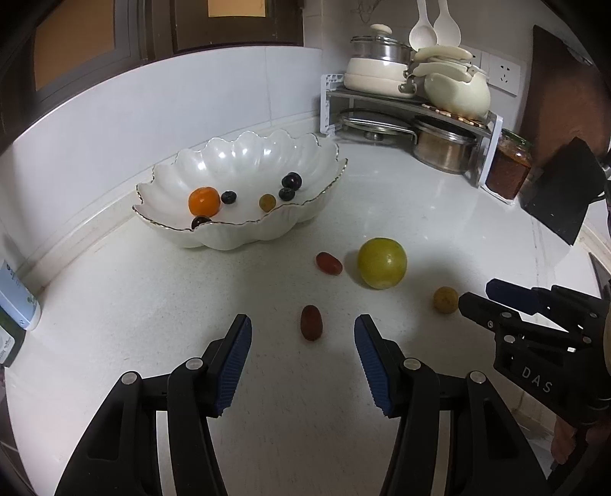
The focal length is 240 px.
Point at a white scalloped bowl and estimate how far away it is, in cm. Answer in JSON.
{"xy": [244, 232], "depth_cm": 21.0}
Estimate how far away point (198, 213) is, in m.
0.281
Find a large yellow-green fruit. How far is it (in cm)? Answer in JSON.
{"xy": [381, 262], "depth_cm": 19.6}
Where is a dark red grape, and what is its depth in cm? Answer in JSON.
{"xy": [311, 322], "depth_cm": 18.5}
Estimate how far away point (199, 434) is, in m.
0.044
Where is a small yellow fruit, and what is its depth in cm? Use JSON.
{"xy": [445, 300], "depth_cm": 18.7}
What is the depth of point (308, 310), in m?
0.194
